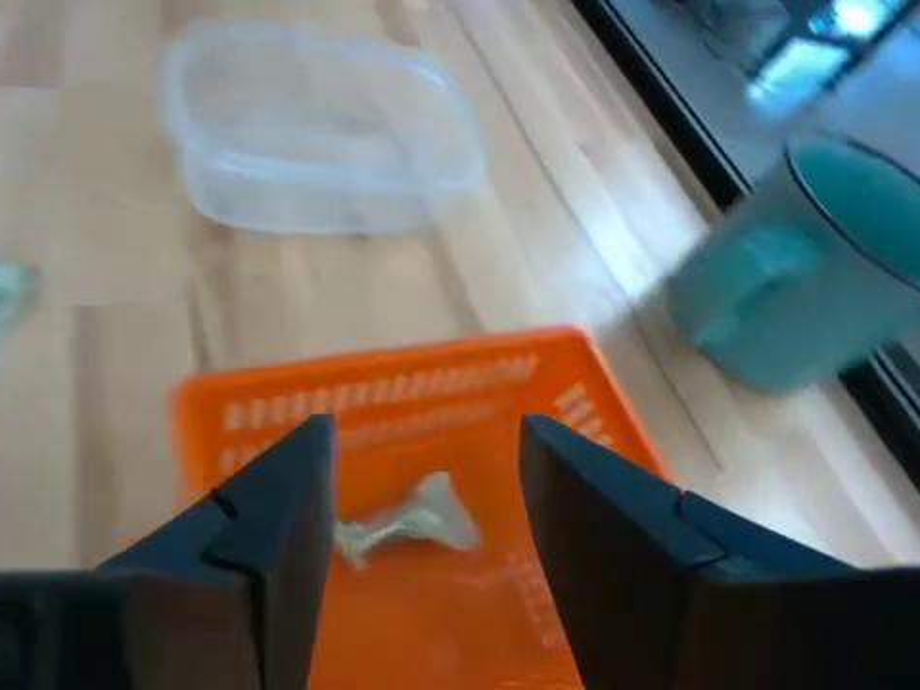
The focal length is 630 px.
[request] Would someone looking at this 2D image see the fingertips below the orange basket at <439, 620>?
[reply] no
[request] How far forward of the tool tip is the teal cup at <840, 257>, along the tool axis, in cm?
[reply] 16.6
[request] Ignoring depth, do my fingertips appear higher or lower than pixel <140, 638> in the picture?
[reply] higher
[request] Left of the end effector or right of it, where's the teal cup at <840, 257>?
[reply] right
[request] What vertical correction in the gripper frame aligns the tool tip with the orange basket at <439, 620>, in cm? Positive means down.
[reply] 10.7
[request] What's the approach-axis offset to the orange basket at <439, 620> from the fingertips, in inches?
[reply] 2.7
